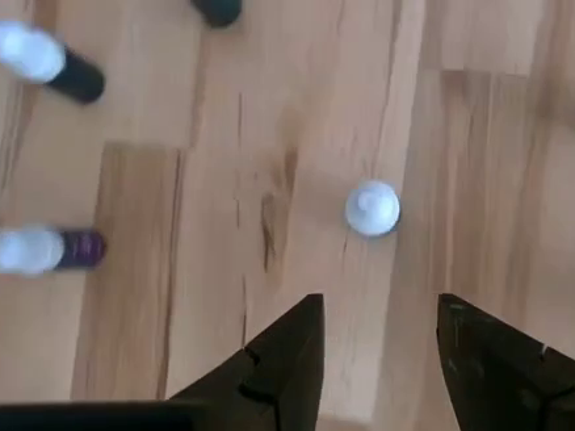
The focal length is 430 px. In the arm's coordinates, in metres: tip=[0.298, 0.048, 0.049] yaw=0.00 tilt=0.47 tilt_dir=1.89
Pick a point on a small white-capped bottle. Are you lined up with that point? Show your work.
Small white-capped bottle: at (32, 250)
Going straight down, the gripper lands at: (391, 298)
Error right in the picture ≈ -0.124 m
Error up in the picture ≈ 0.018 m
Picture right, in the arm's axes = (cos(yaw), sin(yaw)) = (cos(0.00), sin(0.00)) = (1.000, 0.000)
Picture up, in the arm's axes = (-sin(yaw), cos(yaw)) = (0.000, 1.000)
Move = error right × picture right + error up × picture up = -0.124 × (1.000, 0.000) + 0.018 × (0.000, 1.000) = (-0.124, 0.018) m
Goal = tip + move = (0.298, 0.048) + (-0.124, 0.018) = (0.174, 0.066) m
Length of the move = √((-0.124)² + 0.018²) = 0.125 m
Lined up (within 0.02 m)? 0.125 ≥ 0.02, so no
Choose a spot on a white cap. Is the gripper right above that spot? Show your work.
White cap: at (373, 209)
Going straight down, the gripper lands at: (391, 298)
Error right in the picture ≈ -0.004 m
Error up in the picture ≈ 0.030 m
Picture right, in the arm's axes = (cos(yaw), sin(yaw)) = (cos(0.00), sin(0.00)) = (1.000, 0.000)
Picture up, in the arm's axes = (-sin(yaw), cos(yaw)) = (0.000, 1.000)
Move = error right × picture right + error up × picture up = -0.004 × (1.000, 0.000) + 0.030 × (0.000, 1.000) = (-0.004, 0.030) m
Goal = tip + move = (0.298, 0.048) + (-0.004, 0.030) = (0.294, 0.078) m
Length of the move = √((-0.004)² + 0.030²) = 0.030 m
Lined up (within 0.02 m)? 0.030 ≥ 0.02, so no
